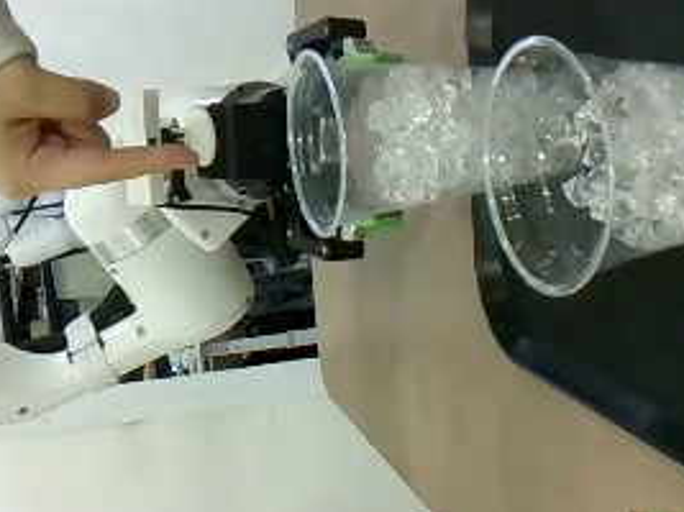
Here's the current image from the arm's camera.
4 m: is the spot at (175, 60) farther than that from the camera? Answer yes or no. no
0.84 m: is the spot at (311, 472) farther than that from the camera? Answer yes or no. yes
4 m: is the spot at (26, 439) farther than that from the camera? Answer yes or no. no
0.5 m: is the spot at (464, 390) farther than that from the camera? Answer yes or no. yes
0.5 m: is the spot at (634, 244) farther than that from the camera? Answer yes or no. no
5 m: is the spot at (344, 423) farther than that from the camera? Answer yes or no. no
